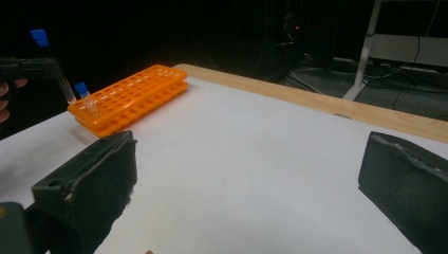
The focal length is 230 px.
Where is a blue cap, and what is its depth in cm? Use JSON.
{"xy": [38, 33], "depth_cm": 31.6}
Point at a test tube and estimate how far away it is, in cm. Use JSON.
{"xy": [79, 87], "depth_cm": 38.0}
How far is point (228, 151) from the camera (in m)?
0.379
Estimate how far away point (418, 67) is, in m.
1.683
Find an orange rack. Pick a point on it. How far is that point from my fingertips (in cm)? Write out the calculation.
Where the fingertips would meet: at (241, 144), depth ≈ 11.2 cm
Orange rack: at (125, 101), depth ≈ 46.5 cm
Forward = object depth − fingertip depth = 46.5 − 11.2 = 35.3 cm
Right of the fingertips ≈ -20.8 cm
Down from the fingertips ≈ -6.2 cm
Distance = √(forward² + right² + down²) = √(35.3² + (-20.8)² + (-6.2)²) = 41.4 cm
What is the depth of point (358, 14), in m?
1.692
